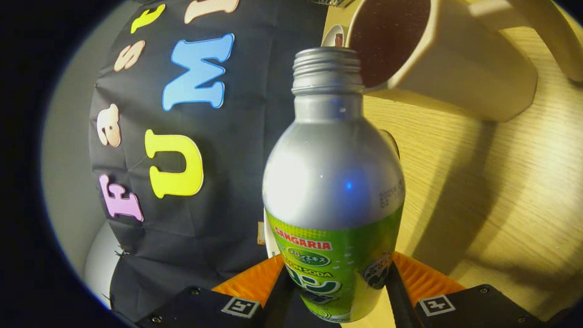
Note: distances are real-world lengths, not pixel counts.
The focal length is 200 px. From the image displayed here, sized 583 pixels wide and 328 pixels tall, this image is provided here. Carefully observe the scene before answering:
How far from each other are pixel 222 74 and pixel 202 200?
564 millimetres

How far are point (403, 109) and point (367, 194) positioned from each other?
0.210 metres

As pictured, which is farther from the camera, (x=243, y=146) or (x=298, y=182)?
(x=243, y=146)

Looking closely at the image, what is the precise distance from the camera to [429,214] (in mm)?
185

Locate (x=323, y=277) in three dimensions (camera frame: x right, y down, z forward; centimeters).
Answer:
(1.3, 6.5, 8.6)

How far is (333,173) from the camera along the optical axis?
7.1 centimetres

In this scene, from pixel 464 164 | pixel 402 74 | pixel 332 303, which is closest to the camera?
pixel 402 74

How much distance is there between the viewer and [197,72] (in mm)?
650

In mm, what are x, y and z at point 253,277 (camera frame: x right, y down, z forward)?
(-28, 77, 106)

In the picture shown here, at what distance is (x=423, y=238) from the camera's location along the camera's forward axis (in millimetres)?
192

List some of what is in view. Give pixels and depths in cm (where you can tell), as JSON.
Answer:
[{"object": "wooden table", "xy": [515, 188], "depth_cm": 8.4}, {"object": "silver bottle", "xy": [334, 183], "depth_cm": 7.1}, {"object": "cream mug", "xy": [533, 21]}]

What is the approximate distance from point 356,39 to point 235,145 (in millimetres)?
680

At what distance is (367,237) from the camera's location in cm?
7.4

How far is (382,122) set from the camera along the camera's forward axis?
0.269 metres

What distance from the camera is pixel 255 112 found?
70.5 cm

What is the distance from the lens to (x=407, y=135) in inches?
8.53

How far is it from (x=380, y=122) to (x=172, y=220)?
0.960 meters

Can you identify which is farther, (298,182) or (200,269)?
(200,269)
